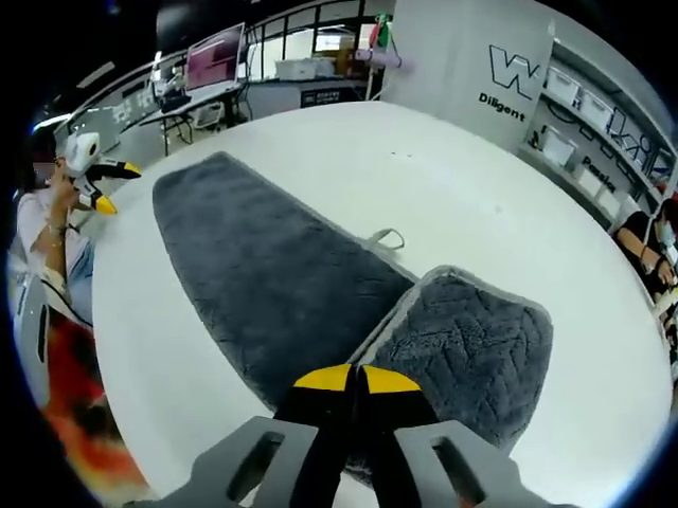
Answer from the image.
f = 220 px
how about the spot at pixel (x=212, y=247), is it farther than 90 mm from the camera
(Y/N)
Y

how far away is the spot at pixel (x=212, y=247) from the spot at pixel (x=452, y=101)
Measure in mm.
2678 mm

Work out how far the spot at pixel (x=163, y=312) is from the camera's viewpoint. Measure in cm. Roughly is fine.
16 cm

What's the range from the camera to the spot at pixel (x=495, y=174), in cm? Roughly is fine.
43 cm

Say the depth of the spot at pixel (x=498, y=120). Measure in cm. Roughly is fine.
161 cm

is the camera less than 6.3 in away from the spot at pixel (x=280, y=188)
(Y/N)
N

